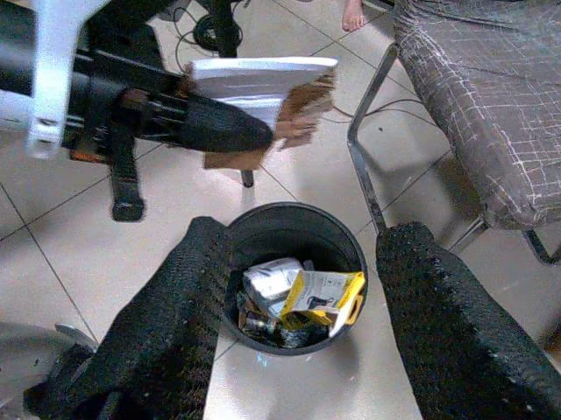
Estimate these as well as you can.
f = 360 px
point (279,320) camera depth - 25 in.
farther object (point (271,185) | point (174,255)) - Point (271,185).
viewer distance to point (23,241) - 32 in.
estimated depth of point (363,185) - 35 in.
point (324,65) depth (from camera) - 7 in.
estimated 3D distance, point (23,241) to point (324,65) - 36 in.
